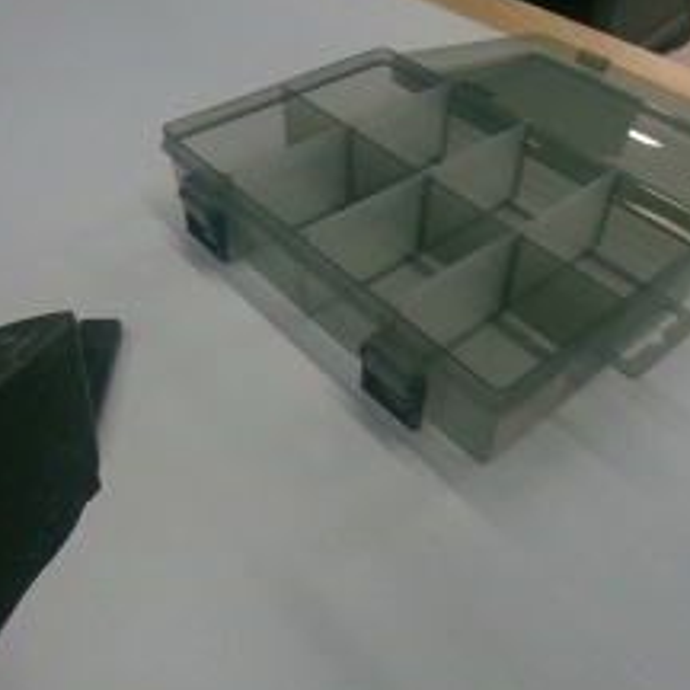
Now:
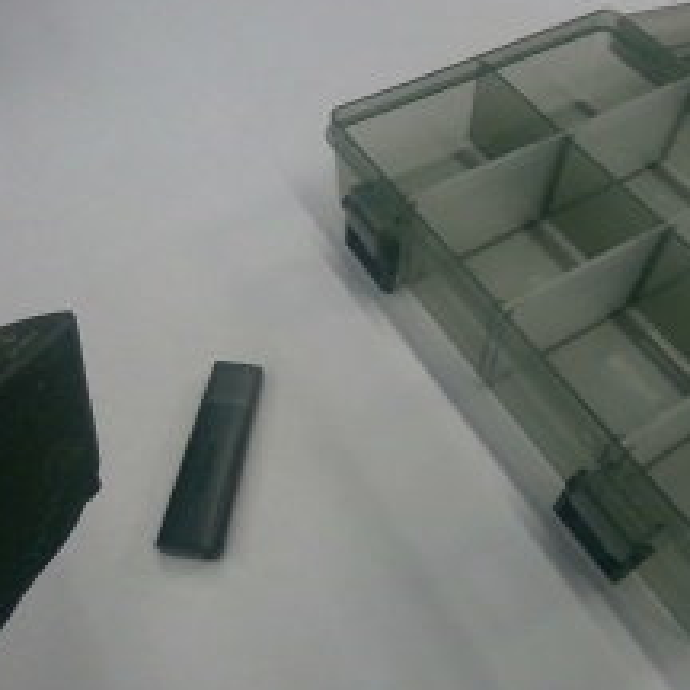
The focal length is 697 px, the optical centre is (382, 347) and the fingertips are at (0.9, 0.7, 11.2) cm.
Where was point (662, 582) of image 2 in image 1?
[443, 418]
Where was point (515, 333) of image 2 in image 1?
[309, 249]
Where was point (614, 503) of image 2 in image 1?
[392, 351]
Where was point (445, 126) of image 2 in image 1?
[266, 138]
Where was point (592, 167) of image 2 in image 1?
[378, 152]
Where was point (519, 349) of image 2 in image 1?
[315, 262]
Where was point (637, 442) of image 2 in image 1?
[402, 303]
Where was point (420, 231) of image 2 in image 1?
[238, 199]
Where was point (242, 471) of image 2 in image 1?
[106, 397]
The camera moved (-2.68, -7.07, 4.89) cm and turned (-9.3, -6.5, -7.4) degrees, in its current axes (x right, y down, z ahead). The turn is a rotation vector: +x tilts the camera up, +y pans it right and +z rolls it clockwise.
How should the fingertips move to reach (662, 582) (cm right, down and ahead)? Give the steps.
Match in image 1: (443, 418)
Lens distortion: small
Without the rotation = (443, 418) rotated by (9.3, 6.5, 7.4) degrees = (521, 318)
Shift in y = 318 - 582 = -264 px
Pixels from centre = 318 - 347 = -29 px
Depth = (focal length * move down - pixels from centre * move ahead) / shift = (697 * (-7.07) - (-29) * 4.89) / (-264) = (-4927.79 - (-141.81)) / (-264) = -4785.98 / (-264) = 18.1 cm
Right of the camera = (x - centre x) * depth / focal length = (662 - 382) * 18.1 / 697 = 7.3 cm
Down from the camera = (y - centre y) * depth / focal length = (582 - 347) * 18.1 / 697 = 6.1 cm
Offset = (right, down, depth) - fingertips = (7.3, 6.1, 18.1) - (0.9, 0.7, 11.2) = (6.4, 5.4, 6.9) cm
Would closing now pinch that exact spot? no
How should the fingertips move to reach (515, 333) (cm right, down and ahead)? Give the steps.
Match in image 1: (309, 249)
Lens distortion: small
Without the rotation = (309, 249) rotated by (9.3, 6.5, 7.4) degrees = (408, 127)
Shift in y = 127 - 333 = -206 px
Pixels from centre = 127 - 347 = -220 px
Depth = (focal length * move down - pixels from centre * move ahead) / shift = (697 * (-7.07) - (-220) * 4.89) / (-206) = (-4927.79 - (-1075.8)) / (-206) = -3851.99 / (-206) = 18.7 cm
Right of the camera = (x - centre x) * depth / focal length = (515 - 382) * 18.7 / 697 = 3.6 cm
Down from the camera = (y - centre y) * depth / focal length = (333 - 347) * 18.7 / 697 = -0.4 cm
Offset = (right, down, depth) - fingertips = (3.6, -0.4, 18.7) - (0.9, 0.7, 11.2) = (2.7, -1.1, 7.5) cm
Would closing now pinch that exact spot? no
